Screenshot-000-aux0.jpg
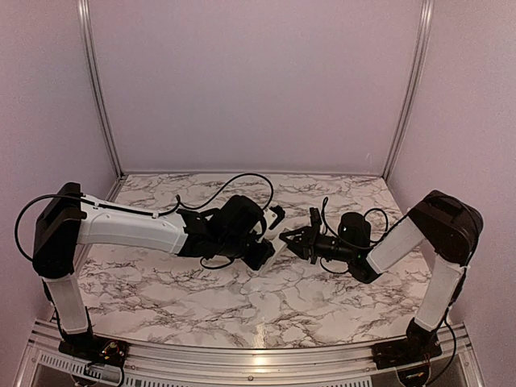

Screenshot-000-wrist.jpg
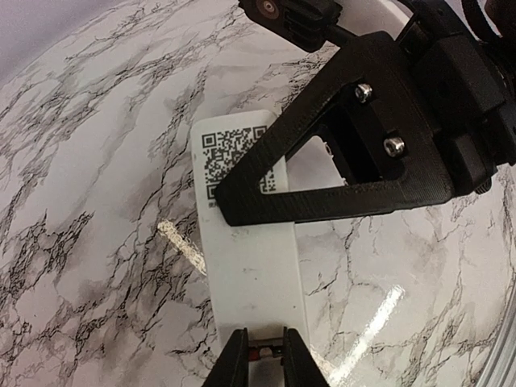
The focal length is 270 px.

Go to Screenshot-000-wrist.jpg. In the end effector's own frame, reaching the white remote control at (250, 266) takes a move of 0.6 cm left, 2.6 cm up and 1.4 cm forward.
